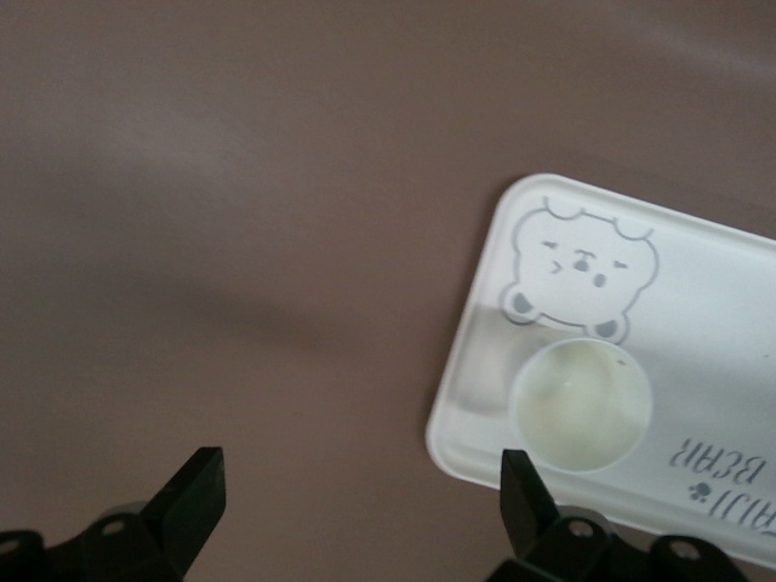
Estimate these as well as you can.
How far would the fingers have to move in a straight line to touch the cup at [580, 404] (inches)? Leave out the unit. 8.8
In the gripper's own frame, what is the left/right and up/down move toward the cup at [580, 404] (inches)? 5.7 to the right and 1.2 down
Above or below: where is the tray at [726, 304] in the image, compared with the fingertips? above
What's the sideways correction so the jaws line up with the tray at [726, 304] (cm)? 24.5 to the right
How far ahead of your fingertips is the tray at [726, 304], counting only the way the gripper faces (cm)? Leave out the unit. 16.8
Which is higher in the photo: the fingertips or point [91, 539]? the fingertips
